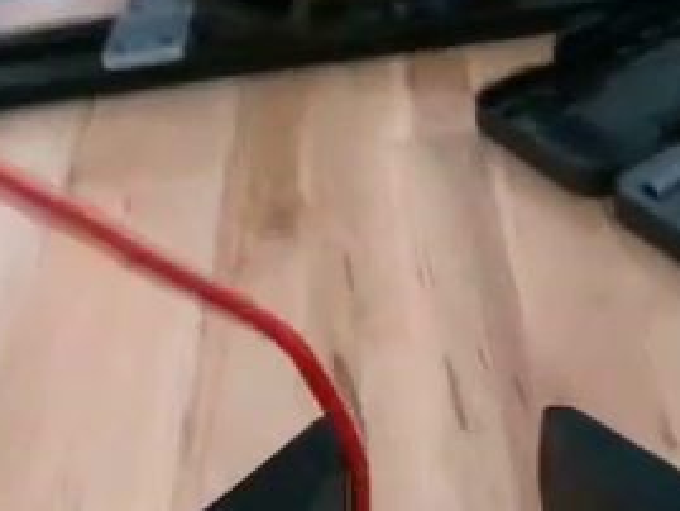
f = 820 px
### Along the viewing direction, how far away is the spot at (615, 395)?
0.288 m.

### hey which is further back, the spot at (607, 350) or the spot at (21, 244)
The spot at (21, 244).

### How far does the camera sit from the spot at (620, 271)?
0.335 m.

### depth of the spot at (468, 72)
0.476 m.

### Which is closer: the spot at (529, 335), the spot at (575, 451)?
The spot at (575, 451).

